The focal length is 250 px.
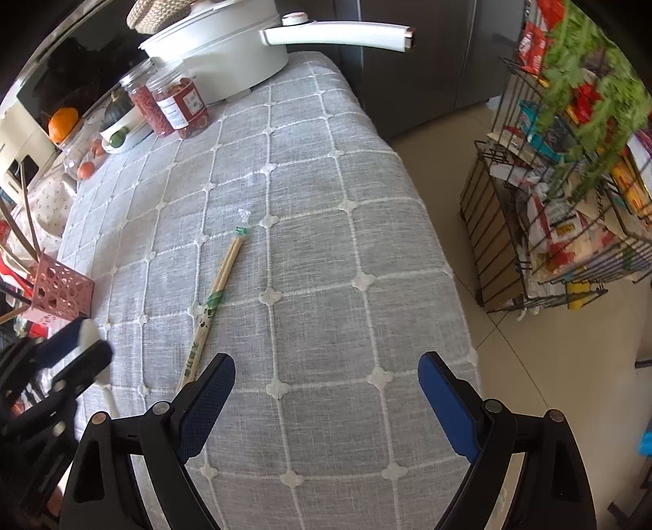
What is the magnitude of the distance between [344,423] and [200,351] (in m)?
0.125

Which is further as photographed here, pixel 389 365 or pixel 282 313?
pixel 282 313

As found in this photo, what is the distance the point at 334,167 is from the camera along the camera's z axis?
223 millimetres

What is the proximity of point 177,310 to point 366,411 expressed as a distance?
0.179 metres

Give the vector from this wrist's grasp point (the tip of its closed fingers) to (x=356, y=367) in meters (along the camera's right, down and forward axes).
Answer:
(0.018, 0.018, 0.034)

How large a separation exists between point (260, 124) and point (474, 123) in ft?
2.576

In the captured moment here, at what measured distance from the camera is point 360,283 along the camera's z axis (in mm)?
183

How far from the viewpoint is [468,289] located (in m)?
0.478

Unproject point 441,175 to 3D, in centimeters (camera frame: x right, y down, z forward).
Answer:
(29.8, -29.0, 56.4)

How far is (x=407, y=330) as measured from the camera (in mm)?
166

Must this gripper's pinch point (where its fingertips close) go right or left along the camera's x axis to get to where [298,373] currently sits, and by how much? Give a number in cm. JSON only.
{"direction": "left", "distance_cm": 2.2}

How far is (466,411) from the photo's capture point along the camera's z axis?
2.59 inches

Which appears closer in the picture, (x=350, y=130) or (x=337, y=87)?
(x=350, y=130)

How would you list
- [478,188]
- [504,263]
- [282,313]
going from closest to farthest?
1. [282,313]
2. [504,263]
3. [478,188]

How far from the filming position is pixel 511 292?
30.7cm

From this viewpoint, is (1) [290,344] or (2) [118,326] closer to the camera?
(1) [290,344]

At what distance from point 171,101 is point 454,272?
1.941 feet

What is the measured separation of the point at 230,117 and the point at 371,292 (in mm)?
317

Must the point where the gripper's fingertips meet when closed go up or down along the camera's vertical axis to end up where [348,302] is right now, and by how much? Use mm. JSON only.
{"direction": "up", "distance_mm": 25}

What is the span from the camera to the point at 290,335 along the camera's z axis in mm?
178

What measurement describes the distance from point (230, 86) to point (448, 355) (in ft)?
1.425

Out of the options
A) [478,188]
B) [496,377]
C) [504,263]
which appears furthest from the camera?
[496,377]

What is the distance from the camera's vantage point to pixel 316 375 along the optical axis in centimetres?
16.5

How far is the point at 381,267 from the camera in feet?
0.604

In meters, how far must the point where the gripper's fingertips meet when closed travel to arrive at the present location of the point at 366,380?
0.047

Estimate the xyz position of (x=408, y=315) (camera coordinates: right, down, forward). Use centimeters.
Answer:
(5.7, 2.0, 17.0)

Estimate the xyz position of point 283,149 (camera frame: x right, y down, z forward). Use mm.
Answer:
(-49, -150, 243)
